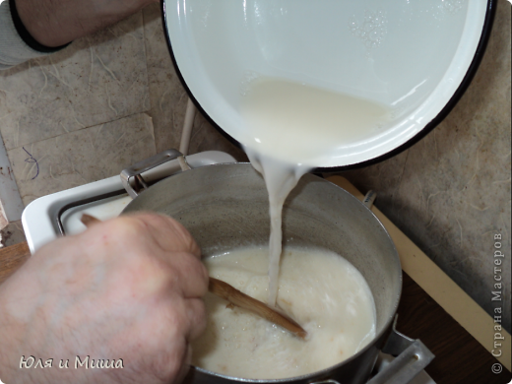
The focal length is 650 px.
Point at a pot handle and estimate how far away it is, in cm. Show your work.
Pixel: (144, 168)
Opposite edges: (123, 186), (175, 150)
Apparent size = sqrt((175 - 123)^2 + (186 - 150)^2) = 63 px
Real size ≈ 6.0 cm
Distance from the camera = focal length * real size / apparent size = 650 * 6.0 / 63 = 61.9 cm
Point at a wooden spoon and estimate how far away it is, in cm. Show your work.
Pixel: (235, 296)
Opposite edges: (82, 216), (306, 334)
Apparent size = sqrt((306 - 82)^2 + (334 - 216)^2) = 253 px
Real size ≈ 23.6 cm
Distance from the camera = focal length * real size / apparent size = 650 * 23.6 / 253 = 60.6 cm
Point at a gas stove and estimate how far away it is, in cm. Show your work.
Pixel: (95, 200)
Opposite edges: (24, 229), (228, 155)
Apparent size = sqrt((228 - 24)^2 + (229 - 155)^2) = 217 px
Real size ≈ 21.6 cm
Distance from the camera = focal length * real size / apparent size = 650 * 21.6 / 217 = 64.7 cm
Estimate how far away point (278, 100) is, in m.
0.568
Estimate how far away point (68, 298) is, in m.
0.445
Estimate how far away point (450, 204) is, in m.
0.665
